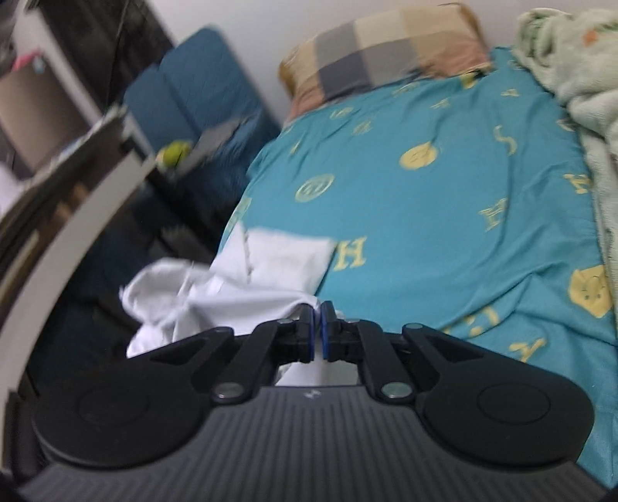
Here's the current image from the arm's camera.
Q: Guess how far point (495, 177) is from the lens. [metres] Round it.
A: about 0.36 metres
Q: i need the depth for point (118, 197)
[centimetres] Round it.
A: about 65 centimetres
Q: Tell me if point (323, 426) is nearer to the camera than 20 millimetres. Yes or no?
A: no
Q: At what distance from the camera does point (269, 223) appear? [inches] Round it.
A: about 21 inches
